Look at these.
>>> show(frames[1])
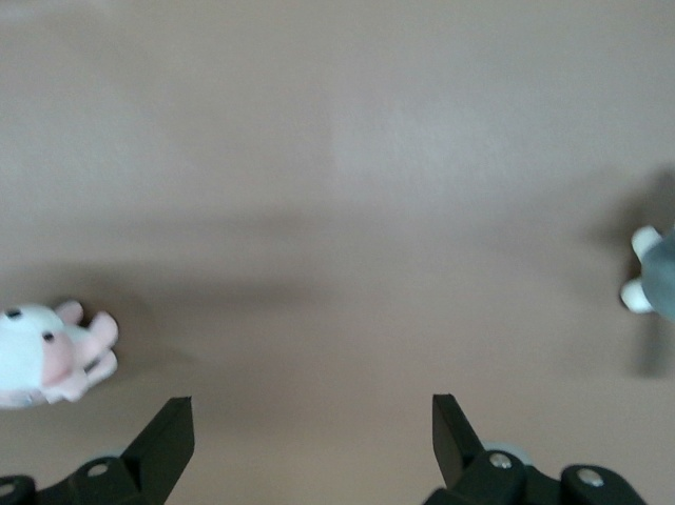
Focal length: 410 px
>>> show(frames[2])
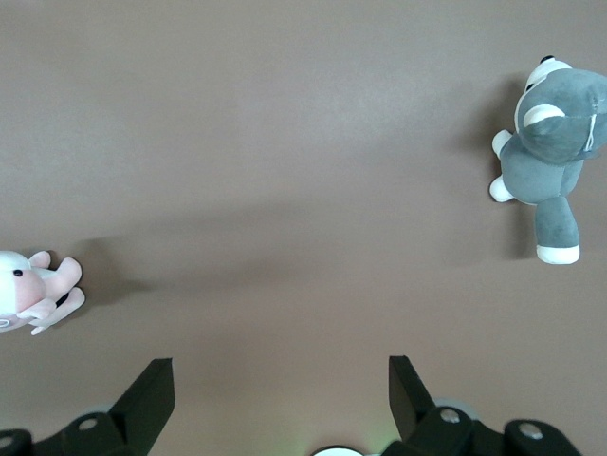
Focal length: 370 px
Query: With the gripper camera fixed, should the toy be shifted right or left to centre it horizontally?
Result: left
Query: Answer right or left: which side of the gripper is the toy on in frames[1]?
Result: left
